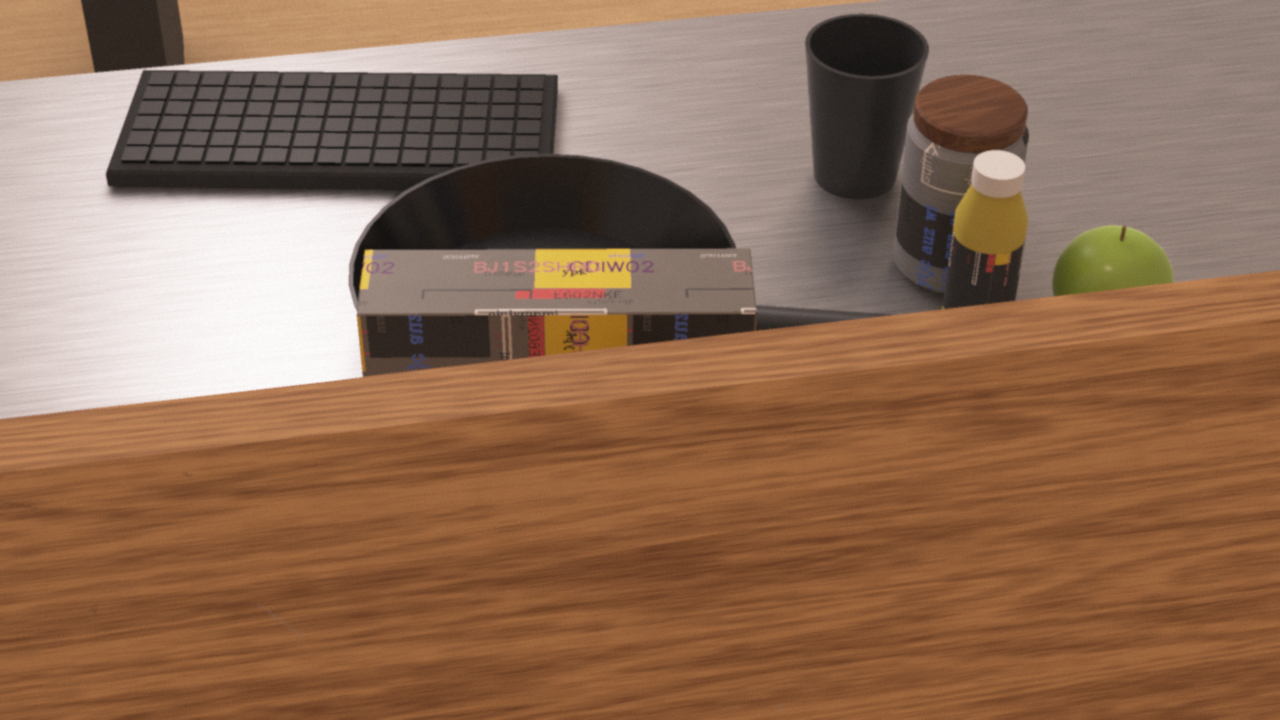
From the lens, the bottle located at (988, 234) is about one hundred twenty centimetres away.
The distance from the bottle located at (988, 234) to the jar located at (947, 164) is six centimetres.
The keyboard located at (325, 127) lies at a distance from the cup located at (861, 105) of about thirty-seven centimetres.
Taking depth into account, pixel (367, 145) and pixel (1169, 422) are ninety-one centimetres apart.
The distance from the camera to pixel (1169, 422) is fifty-six centimetres.
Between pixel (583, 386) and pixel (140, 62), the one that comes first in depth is pixel (583, 386).
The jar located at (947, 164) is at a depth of one hundred twenty-three centimetres.
